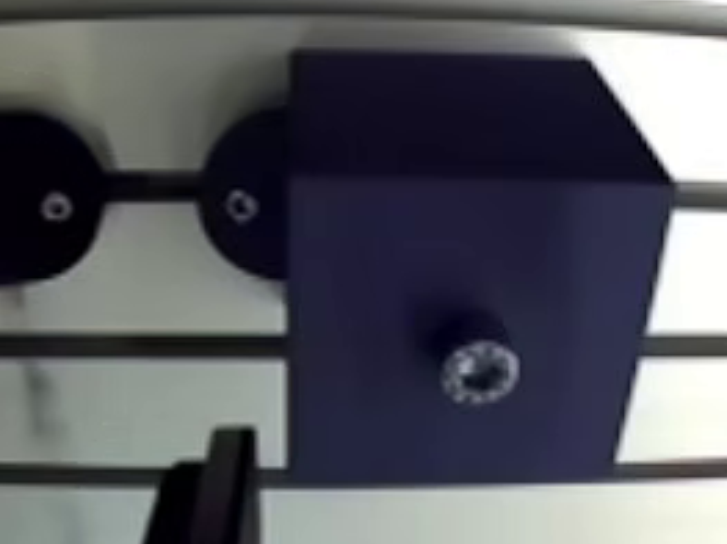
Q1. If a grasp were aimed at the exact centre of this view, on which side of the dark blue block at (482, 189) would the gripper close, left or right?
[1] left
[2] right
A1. 1

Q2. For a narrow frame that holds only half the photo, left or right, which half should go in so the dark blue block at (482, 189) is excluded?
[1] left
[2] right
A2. 1

